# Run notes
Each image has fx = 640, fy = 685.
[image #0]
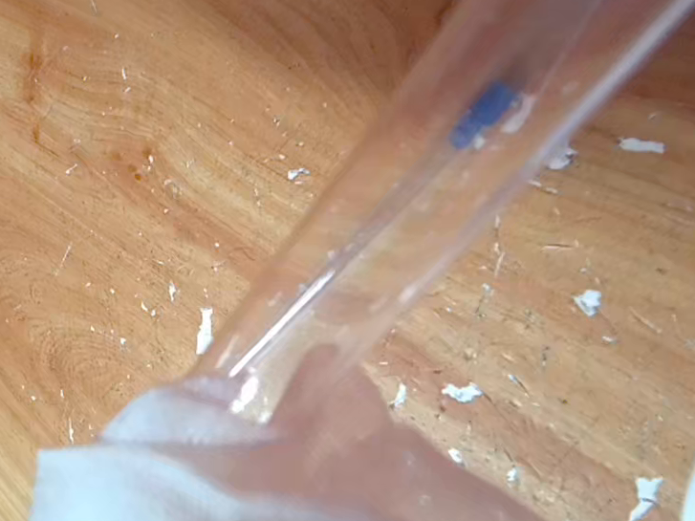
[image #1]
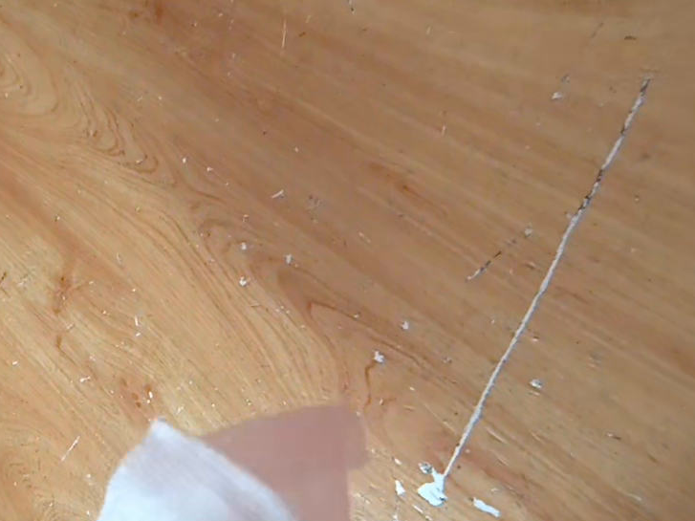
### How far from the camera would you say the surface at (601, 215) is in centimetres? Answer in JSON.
{"answer_cm": 30.2}

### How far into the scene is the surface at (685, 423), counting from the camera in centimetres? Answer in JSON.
{"answer_cm": 28.6}

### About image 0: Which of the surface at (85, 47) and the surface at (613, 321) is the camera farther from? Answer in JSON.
{"answer": "surface at (85, 47)"}

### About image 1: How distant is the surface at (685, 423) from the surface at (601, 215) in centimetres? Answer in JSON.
{"answer_cm": 7.7}

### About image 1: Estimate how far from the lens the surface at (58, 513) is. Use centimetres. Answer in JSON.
{"answer_cm": 37.6}

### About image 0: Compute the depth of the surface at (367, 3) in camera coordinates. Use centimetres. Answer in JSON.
{"answer_cm": 24.8}

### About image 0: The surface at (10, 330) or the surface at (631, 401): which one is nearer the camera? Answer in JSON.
{"answer": "surface at (631, 401)"}

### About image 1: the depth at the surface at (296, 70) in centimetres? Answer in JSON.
{"answer_cm": 35.4}

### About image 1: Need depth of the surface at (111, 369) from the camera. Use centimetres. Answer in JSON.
{"answer_cm": 37.3}

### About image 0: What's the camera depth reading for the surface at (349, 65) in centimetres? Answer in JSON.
{"answer_cm": 25.0}

